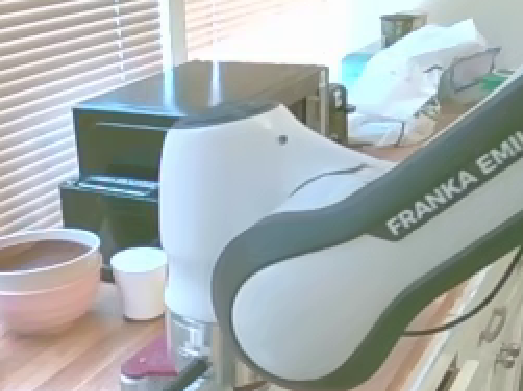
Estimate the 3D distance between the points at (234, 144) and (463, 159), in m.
0.16
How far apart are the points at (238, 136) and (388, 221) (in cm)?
13.7
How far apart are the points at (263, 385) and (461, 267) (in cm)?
22.4
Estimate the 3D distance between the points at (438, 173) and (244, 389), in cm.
24.3
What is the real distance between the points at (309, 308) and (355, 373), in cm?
4.4
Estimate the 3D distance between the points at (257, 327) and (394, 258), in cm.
7.6
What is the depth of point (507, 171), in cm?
35.5
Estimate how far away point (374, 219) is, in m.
0.38
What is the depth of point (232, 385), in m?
0.56
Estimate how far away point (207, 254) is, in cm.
51.0
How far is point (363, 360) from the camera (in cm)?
40.7
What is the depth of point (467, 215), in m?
0.37
